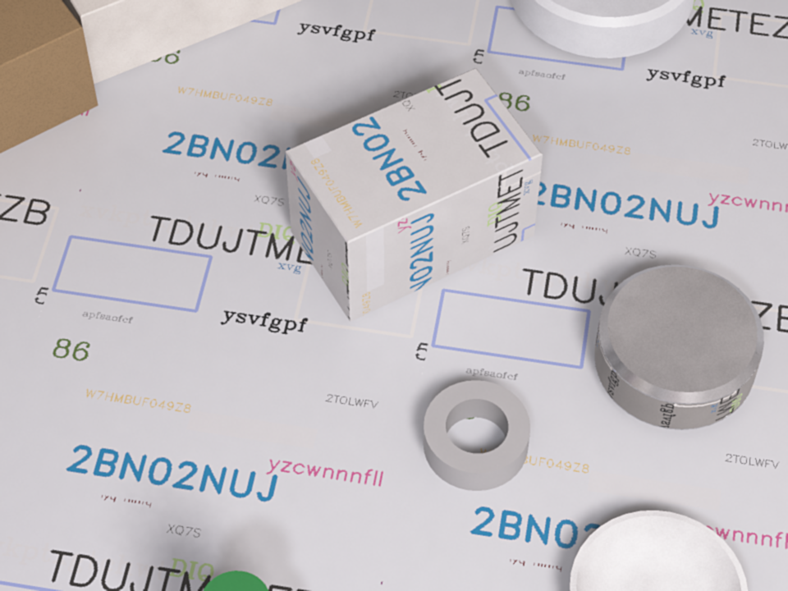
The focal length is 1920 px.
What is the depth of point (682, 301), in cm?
99.5
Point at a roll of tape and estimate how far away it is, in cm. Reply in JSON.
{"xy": [482, 406], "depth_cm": 98.7}
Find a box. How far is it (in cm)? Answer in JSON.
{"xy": [413, 193], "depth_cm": 98.4}
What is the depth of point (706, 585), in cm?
93.7
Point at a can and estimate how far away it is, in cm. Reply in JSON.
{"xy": [678, 346], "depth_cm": 98.0}
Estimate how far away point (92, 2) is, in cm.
107.7
